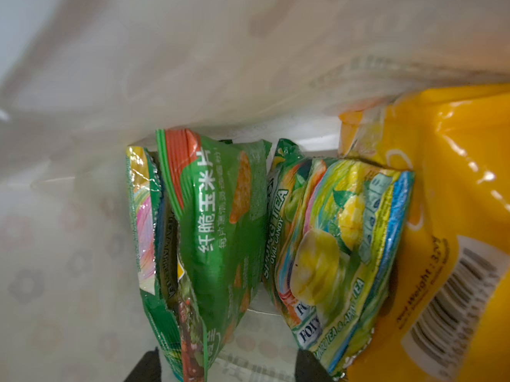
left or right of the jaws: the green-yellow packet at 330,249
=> Right.
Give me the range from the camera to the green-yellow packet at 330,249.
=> 154 mm.
